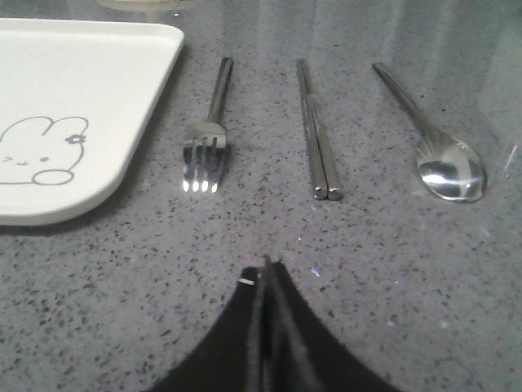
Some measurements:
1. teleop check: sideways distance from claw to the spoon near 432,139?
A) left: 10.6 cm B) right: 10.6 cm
B) right: 10.6 cm
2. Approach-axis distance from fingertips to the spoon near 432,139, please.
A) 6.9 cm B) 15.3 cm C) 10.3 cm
B) 15.3 cm
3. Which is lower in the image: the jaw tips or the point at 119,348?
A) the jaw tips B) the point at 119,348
B) the point at 119,348
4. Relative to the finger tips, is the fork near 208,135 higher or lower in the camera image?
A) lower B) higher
B) higher
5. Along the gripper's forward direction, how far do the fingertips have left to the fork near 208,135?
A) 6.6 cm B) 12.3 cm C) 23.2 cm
B) 12.3 cm
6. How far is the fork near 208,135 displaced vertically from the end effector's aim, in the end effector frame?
Up: 1.9 cm
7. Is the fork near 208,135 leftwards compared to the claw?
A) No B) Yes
B) Yes
